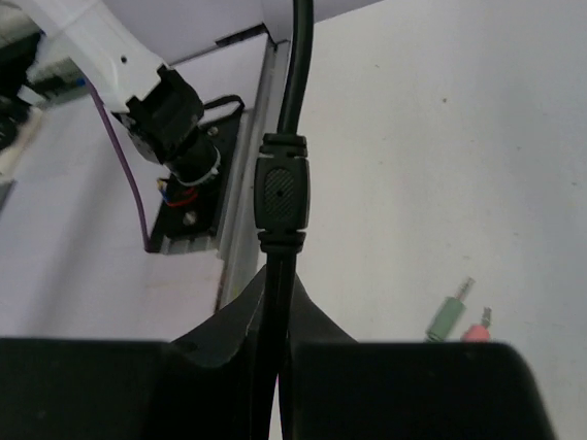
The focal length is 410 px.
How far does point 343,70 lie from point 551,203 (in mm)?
326

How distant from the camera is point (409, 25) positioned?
556 mm

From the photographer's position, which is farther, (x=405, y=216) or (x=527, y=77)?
(x=527, y=77)

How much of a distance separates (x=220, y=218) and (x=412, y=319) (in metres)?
0.256

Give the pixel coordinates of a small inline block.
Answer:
(282, 197)

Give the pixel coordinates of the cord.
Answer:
[278, 284]

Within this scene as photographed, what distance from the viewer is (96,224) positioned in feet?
1.915

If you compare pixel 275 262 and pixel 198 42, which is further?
pixel 198 42

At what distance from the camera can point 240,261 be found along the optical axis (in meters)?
0.443

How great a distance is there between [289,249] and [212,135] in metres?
0.522

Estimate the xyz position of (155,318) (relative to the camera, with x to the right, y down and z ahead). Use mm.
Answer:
(-151, 108, 439)

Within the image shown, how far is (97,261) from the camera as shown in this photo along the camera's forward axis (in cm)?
53.5

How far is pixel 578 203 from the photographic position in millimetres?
330

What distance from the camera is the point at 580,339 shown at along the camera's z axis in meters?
0.277

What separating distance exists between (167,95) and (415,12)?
1.213 ft

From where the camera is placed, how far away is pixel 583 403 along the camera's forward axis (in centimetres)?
25.7

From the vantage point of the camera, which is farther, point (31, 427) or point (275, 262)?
point (275, 262)

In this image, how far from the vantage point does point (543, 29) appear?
455 millimetres

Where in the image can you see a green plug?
[448, 315]

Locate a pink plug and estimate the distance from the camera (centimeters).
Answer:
(478, 326), 30.8 centimeters

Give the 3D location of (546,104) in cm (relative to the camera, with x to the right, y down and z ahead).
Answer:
(25.0, -11.4, 39.7)
